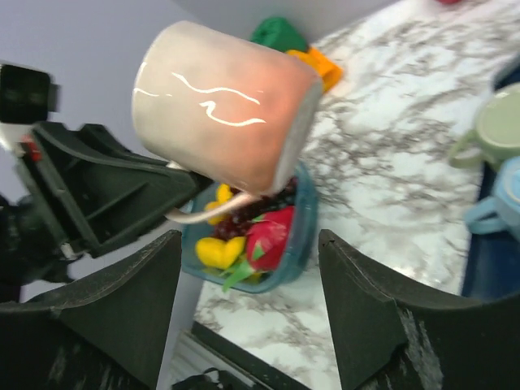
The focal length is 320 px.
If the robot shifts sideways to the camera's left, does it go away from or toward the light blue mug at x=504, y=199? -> away from
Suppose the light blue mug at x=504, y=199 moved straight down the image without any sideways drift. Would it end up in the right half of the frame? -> yes
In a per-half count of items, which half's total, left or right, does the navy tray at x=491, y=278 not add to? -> left
